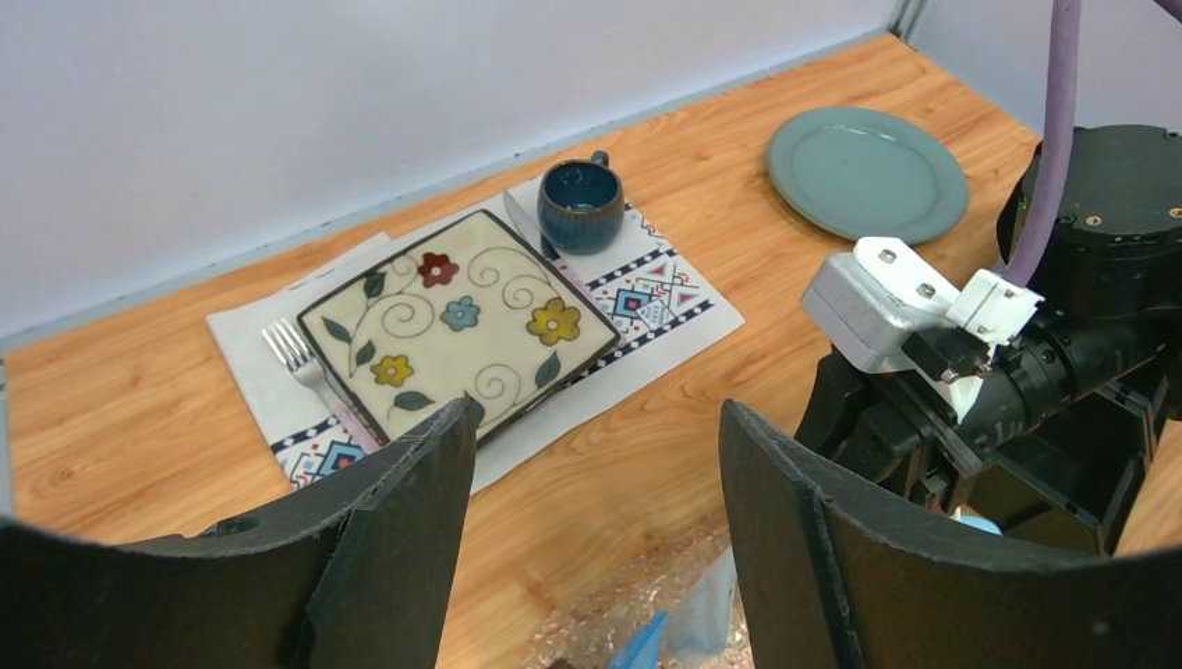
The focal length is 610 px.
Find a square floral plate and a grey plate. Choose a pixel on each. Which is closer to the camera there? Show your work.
Square floral plate: at (462, 321), depth ~ 55.1 cm
Grey plate: at (867, 174), depth ~ 68.0 cm
Depths: 55.1 < 68.0
Answer: square floral plate
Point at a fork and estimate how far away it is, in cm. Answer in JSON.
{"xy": [280, 335], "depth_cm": 53.9}
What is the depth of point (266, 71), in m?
0.507
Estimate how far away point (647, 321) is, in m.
0.571
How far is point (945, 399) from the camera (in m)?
0.232
